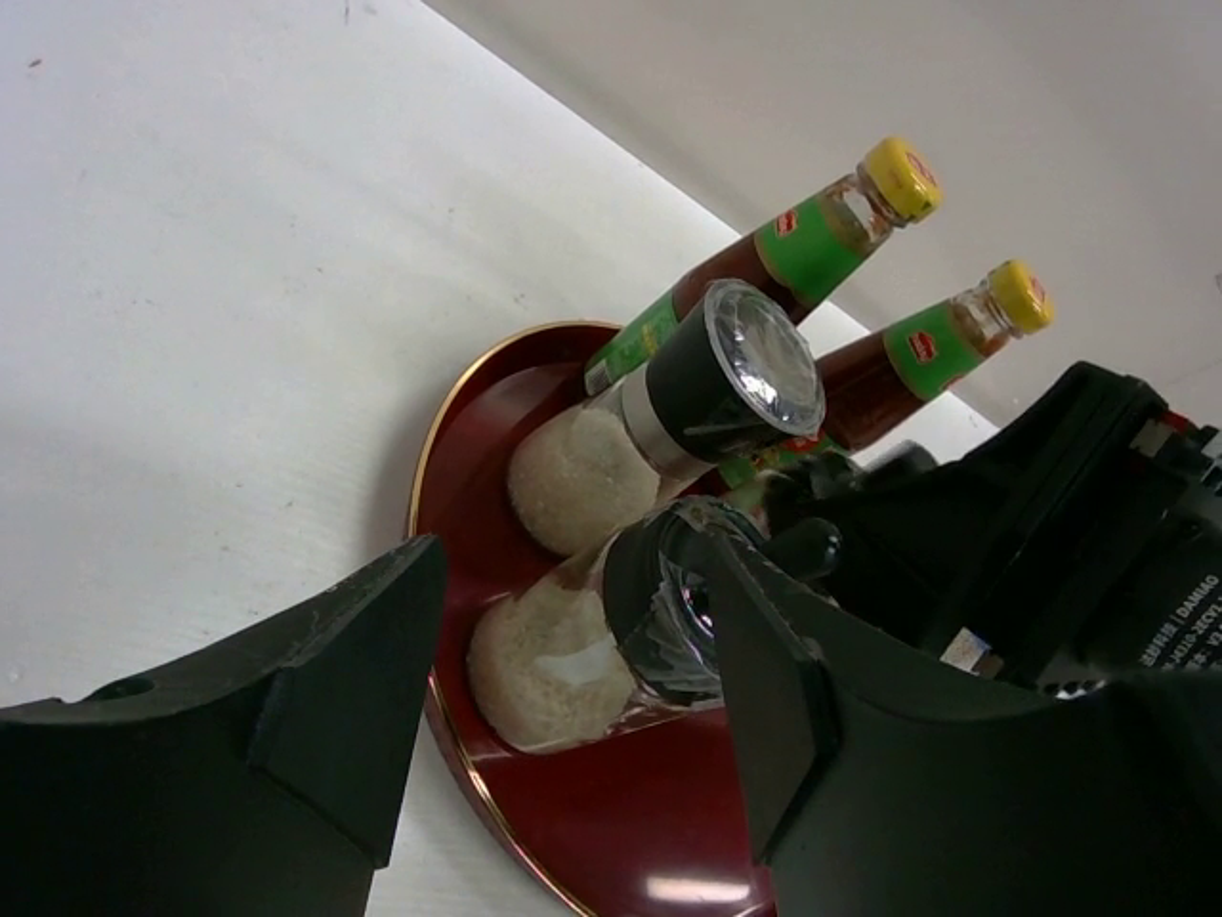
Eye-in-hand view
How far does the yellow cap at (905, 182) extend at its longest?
It measures roughly 3.1cm.
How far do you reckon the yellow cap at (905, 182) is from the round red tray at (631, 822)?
They're about 26.8cm apart.
